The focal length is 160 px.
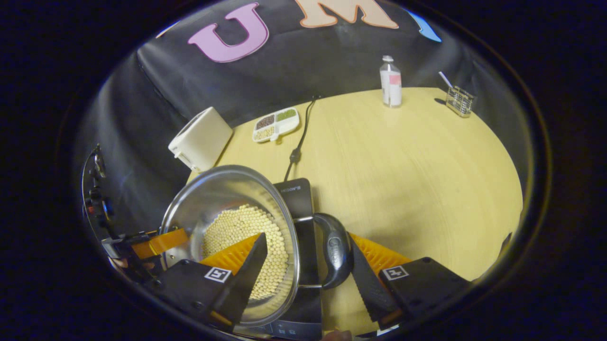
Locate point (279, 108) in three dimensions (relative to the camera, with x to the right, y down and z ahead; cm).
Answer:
(-10.0, -30.7, 56.3)

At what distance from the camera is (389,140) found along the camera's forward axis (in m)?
0.30

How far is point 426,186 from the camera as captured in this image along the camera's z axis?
214 mm

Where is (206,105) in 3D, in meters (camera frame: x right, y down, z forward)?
(-0.418, -0.339, 0.501)

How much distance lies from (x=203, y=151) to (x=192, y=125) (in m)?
0.10

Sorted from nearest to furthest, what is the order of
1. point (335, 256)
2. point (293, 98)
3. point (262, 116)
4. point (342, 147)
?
point (335, 256) < point (342, 147) < point (293, 98) < point (262, 116)

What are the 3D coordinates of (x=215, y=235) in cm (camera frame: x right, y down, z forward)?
(-15.8, 12.2, 22.0)

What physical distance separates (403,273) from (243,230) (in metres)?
0.22

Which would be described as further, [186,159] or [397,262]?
[186,159]

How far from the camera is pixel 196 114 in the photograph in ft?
1.70

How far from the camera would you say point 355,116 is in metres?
0.39

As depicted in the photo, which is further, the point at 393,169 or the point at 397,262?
the point at 393,169

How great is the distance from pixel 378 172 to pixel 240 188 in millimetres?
246

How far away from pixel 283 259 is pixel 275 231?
1.79 inches

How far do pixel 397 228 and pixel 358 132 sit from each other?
10.38 inches

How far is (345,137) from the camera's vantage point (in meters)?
0.35

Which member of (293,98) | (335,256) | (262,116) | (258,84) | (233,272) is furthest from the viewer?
(262,116)

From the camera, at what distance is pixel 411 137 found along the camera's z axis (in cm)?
28.7

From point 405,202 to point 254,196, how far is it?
0.808ft

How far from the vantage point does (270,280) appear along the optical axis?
0.481 feet

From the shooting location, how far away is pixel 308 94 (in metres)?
0.51

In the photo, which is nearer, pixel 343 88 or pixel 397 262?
pixel 397 262

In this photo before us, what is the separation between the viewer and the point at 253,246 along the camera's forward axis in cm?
11.4
